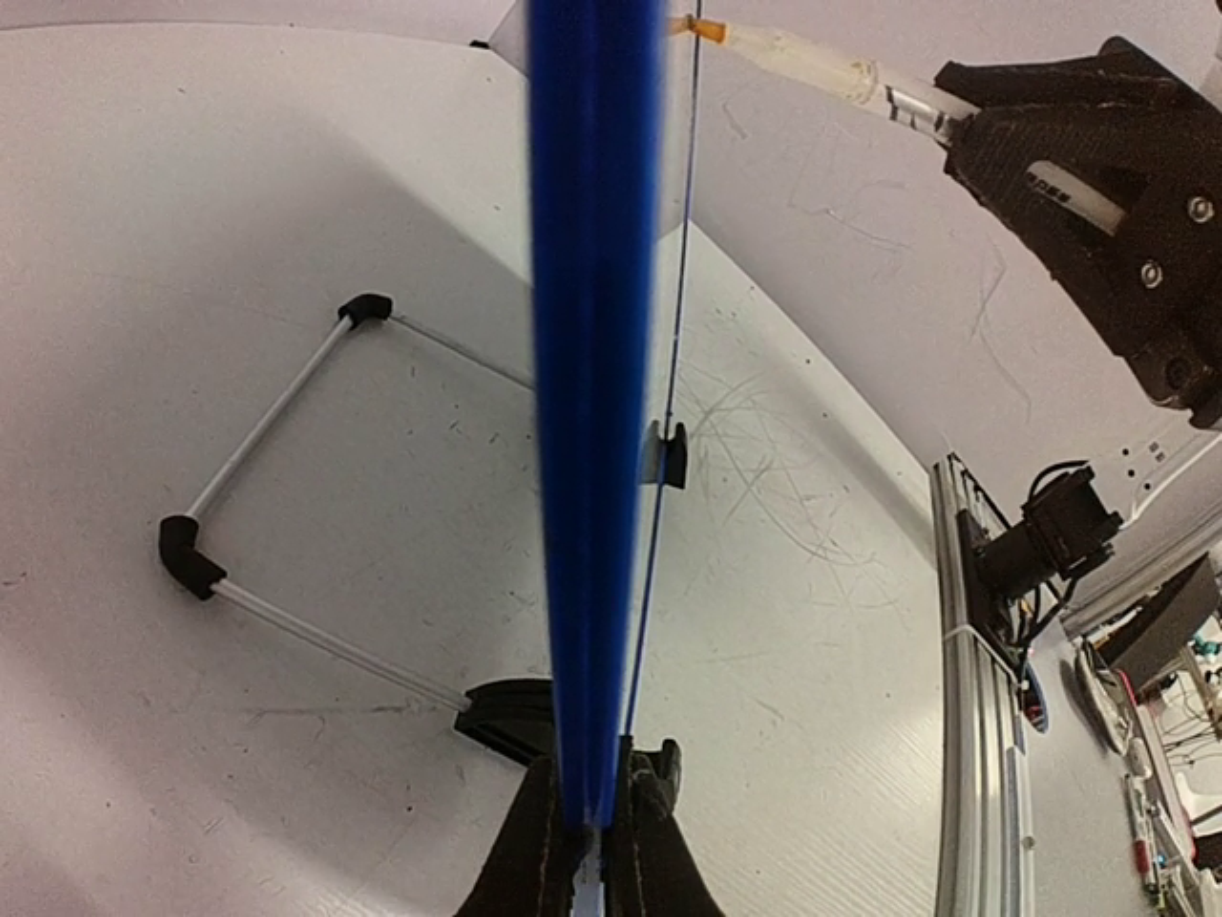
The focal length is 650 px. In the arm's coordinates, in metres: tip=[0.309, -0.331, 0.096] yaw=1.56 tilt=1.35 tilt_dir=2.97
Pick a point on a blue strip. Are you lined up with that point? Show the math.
Blue strip: at (596, 48)
Where the gripper would land if lowered straight down: (386, 858)
Error right in the picture ~ -0.057 m (measured parallel to the ground, though from here the point appears right of the landing spot)
Error up in the picture ~ -0.003 m
Picture right, in the arm's axes = (cos(yaw), sin(yaw)) = (cos(1.56), sin(1.56)) = (0.011, 1.000)
Picture up, in the arm's axes = (-sin(yaw), cos(yaw)) = (-1.000, 0.011)
Move = error right * picture right + error up * picture up = -0.057 * (0.011, 1.000) + (-0.003) * (-1.000, 0.011) = (0.002, -0.057) m
New position = tip + move = (0.309, -0.331) + (0.002, -0.057) = (0.311, -0.388) m
Length of the move = sqrt(0.002**2 + (-0.057)**2) = 0.057 m
Lined up (within 0.02 m)? 0.057 >= 0.02, so no
